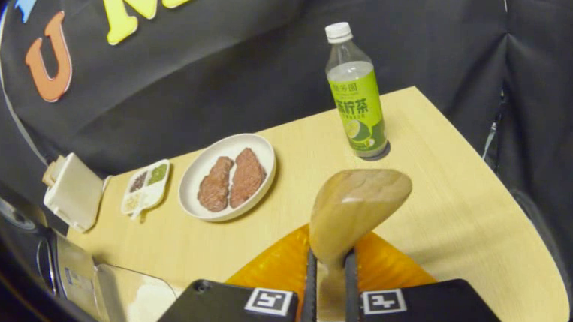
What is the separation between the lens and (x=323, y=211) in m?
0.089

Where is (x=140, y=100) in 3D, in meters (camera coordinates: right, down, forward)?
(-0.429, -0.175, 0.580)

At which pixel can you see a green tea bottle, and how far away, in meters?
(357, 96), 0.270 meters

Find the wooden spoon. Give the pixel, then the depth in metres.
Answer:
(360, 205), 0.079 metres

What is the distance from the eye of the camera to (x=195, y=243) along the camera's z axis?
1.167 feet

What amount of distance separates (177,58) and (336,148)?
474 mm

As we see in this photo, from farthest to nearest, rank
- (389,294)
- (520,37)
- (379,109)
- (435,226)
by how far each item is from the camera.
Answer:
(520,37) > (379,109) > (435,226) > (389,294)

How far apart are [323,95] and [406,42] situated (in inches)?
10.81

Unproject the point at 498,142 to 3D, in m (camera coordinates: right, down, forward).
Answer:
(0.821, -0.054, 0.677)

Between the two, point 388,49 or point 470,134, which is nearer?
point 388,49

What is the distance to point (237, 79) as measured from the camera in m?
0.575

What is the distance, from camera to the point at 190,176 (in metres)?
0.455

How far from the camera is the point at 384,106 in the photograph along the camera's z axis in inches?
16.63

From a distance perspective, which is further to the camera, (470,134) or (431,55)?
(470,134)

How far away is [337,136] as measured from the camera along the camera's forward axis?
0.410 m

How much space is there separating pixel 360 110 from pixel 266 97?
37.8 centimetres

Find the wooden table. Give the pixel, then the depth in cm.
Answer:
(450, 216), 22.7 cm

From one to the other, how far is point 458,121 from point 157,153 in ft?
3.229

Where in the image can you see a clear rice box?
(146, 302)

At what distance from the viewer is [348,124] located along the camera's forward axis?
313 millimetres

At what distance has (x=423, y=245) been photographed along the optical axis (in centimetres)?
22.1

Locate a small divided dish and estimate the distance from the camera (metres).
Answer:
[146, 186], 0.506 metres
